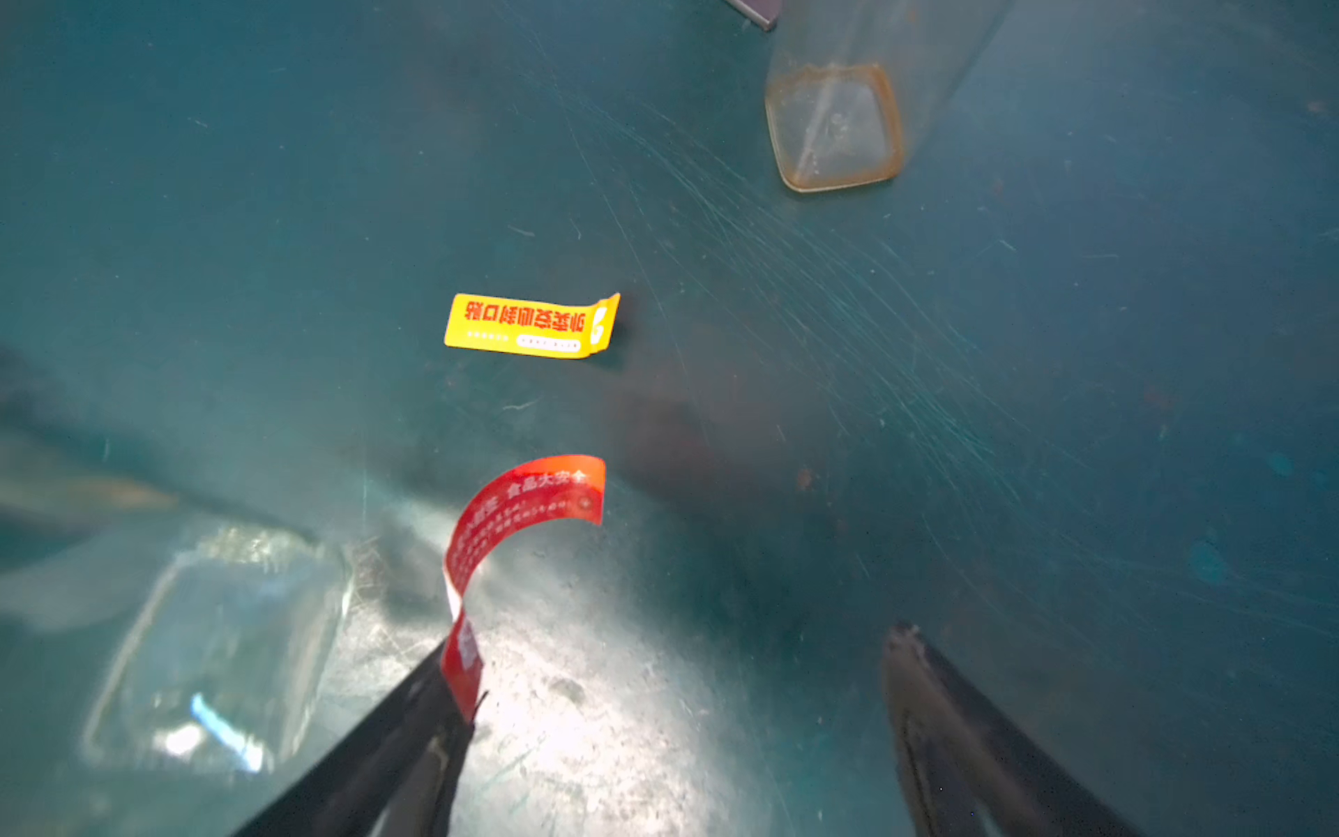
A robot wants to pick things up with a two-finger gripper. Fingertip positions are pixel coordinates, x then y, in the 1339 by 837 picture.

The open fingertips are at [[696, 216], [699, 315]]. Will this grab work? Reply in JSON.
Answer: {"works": false, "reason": "misses"}

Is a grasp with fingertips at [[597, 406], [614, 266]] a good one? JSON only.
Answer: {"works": true}

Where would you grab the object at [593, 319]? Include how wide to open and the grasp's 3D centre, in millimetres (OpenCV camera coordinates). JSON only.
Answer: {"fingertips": [[579, 389], [628, 280]], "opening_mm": 46, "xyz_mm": [-26, -23, 188]}

